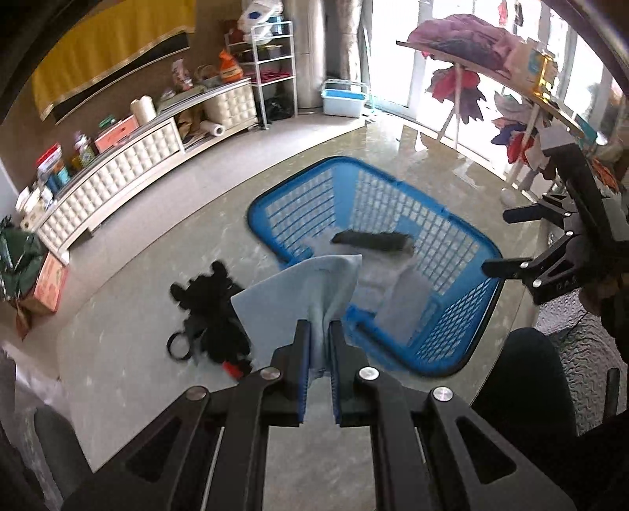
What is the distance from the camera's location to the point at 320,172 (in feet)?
0.99

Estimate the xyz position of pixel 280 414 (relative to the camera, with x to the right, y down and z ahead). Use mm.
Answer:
(-11, 46, 63)

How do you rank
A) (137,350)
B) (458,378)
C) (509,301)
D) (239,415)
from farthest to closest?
(509,301) → (137,350) → (458,378) → (239,415)

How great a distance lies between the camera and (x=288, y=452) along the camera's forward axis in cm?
22.1

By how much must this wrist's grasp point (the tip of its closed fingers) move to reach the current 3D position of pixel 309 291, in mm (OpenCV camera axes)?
(-4, -19, 1)

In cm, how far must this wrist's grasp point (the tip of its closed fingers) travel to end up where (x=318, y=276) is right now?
2.8

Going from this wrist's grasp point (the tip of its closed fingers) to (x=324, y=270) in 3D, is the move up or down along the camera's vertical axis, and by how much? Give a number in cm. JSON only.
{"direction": "up", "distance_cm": 3.1}

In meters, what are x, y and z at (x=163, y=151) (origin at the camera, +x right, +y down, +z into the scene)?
(-0.951, -0.693, 1.149)

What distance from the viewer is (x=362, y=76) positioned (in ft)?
5.16

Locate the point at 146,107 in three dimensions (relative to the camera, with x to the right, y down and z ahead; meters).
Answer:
(-0.951, -0.865, 0.868)

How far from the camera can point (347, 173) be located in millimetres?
317

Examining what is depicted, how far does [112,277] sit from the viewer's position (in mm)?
362

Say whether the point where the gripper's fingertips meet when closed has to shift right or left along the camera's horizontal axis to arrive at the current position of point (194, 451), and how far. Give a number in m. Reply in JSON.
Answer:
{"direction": "left", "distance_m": 0.032}

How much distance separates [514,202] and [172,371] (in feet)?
2.58

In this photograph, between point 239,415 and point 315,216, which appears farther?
point 315,216

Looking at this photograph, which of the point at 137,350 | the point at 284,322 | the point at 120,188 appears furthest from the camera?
the point at 120,188

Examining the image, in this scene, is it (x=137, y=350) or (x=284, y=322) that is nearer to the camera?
(x=284, y=322)

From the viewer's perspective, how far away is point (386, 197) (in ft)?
0.98

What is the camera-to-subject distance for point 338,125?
1.56 m

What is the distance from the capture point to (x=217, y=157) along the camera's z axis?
1.36m

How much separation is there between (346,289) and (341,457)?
0.23 metres

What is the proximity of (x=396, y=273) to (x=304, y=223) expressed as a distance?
148 mm

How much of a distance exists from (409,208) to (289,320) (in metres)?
0.22

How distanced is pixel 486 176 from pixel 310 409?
68.9 cm

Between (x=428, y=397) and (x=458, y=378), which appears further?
(x=458, y=378)

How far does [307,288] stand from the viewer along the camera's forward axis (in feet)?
0.43

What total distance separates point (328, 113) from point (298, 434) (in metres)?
1.98
